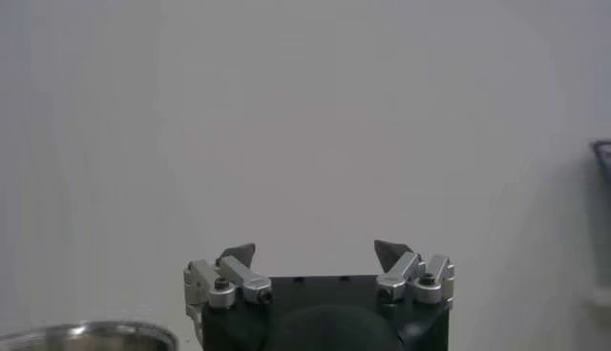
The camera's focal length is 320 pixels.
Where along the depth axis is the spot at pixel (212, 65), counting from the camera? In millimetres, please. ~629 mm.
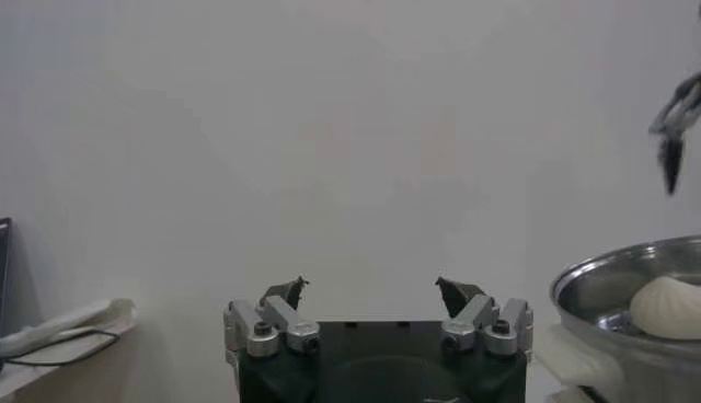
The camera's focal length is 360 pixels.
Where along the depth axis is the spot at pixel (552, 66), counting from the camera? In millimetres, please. ~584 mm.
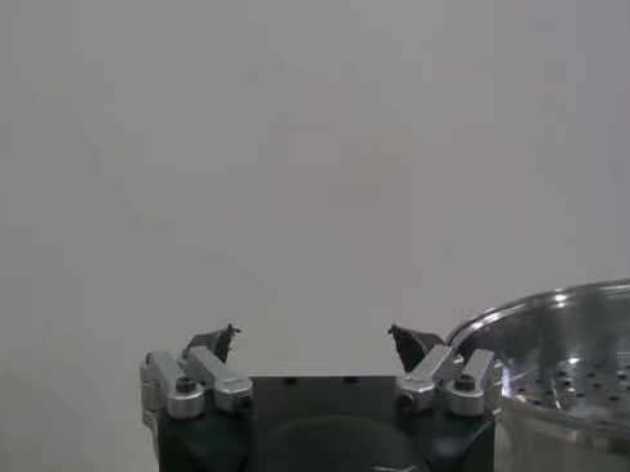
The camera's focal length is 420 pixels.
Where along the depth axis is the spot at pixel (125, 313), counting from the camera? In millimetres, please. ~595 mm.
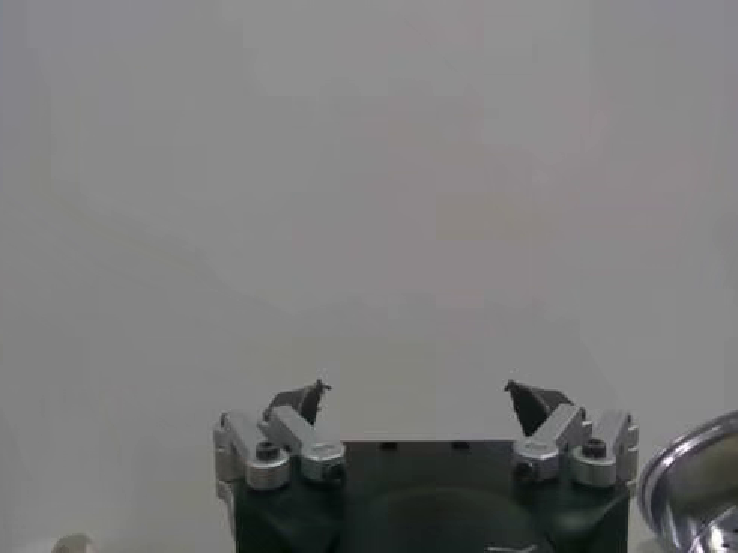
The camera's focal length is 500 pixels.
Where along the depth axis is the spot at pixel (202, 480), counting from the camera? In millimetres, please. ~663 mm.
